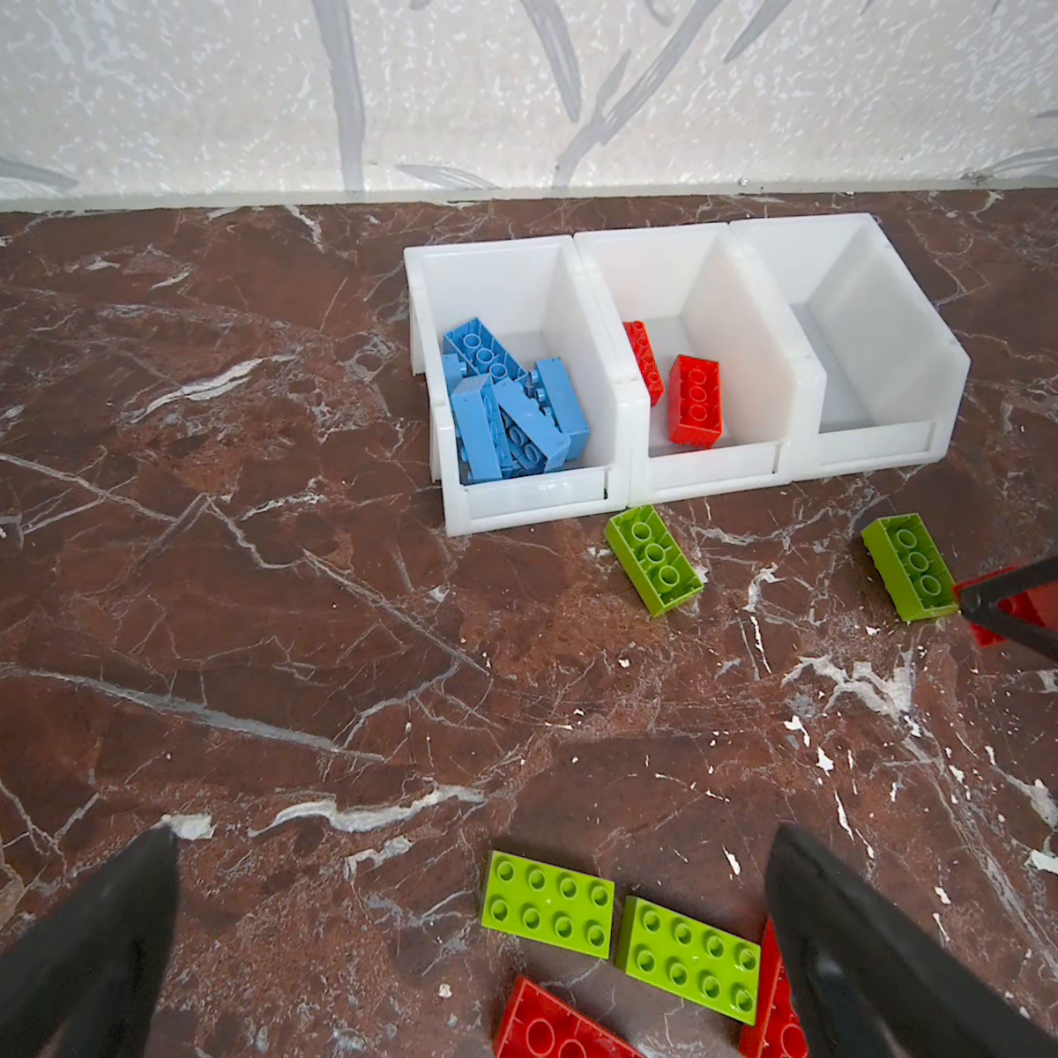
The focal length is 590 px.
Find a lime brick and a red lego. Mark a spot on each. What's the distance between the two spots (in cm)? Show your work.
Lime brick: pixel (677, 953), depth ≈ 28.9 cm
Red lego: pixel (554, 1019), depth ≈ 27.6 cm
Gap in the image plane ≈ 6.5 cm
Depth gap = 28.9 − 27.6 = 1.3 cm
Total distance = √(gap in the image plane² + depth gap²) = √(6.5² + 1.3²) = 6.6 cm
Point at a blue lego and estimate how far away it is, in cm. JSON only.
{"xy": [477, 438], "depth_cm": 37.3}
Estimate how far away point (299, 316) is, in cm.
47.4
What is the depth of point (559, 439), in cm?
38.1
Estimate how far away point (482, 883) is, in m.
0.313
